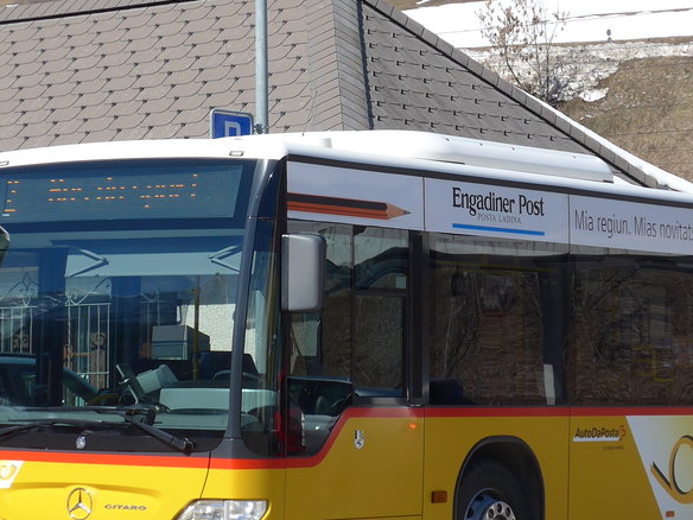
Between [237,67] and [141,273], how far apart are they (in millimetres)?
14823

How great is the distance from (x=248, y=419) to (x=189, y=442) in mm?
408

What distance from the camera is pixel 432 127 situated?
25214 mm

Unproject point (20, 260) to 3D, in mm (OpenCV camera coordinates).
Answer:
(-2106, 4, 11769)

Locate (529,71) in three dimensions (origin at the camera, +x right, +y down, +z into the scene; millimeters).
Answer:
(6270, -6436, 61414)

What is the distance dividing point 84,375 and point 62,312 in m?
0.44

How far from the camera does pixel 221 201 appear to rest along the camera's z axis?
438 inches

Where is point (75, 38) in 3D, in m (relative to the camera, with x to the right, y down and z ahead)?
(-4.27, -3.49, 28.64)

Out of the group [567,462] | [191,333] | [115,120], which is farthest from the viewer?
[115,120]

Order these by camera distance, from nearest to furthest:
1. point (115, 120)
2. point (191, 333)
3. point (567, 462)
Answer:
1. point (191, 333)
2. point (567, 462)
3. point (115, 120)

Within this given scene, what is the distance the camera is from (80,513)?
1130 cm

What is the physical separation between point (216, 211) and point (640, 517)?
4.62m

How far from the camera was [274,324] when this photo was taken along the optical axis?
35.5ft

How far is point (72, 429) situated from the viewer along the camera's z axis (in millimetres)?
11341

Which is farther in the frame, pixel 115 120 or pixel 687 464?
pixel 115 120

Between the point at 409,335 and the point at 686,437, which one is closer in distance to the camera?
the point at 409,335

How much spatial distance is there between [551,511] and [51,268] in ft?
13.0

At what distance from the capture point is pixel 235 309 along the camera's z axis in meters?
10.8

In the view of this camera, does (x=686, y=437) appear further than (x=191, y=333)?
Yes

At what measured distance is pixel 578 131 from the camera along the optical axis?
28.5 metres

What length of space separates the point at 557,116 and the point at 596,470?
51.7ft

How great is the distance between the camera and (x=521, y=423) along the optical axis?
12.6 m

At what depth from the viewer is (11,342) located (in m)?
11.7
